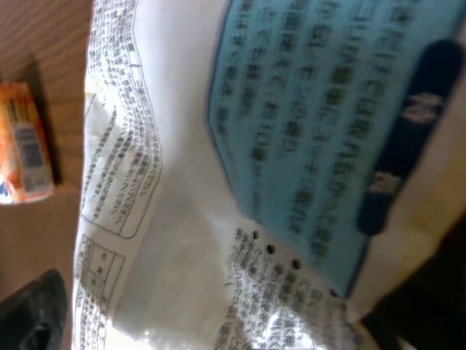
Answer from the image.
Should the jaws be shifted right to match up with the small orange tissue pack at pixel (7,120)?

no

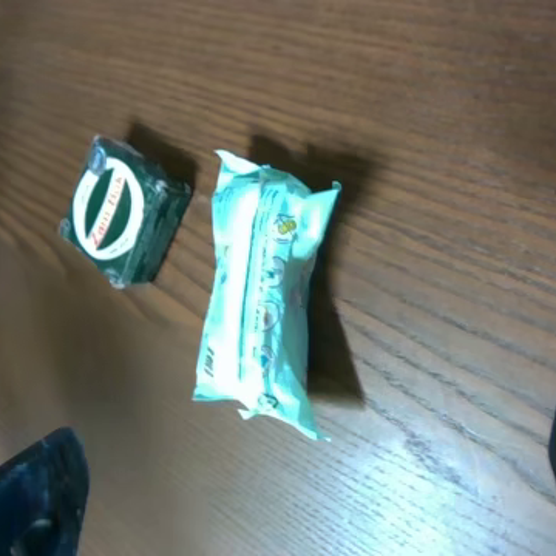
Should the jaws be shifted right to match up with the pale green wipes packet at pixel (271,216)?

no

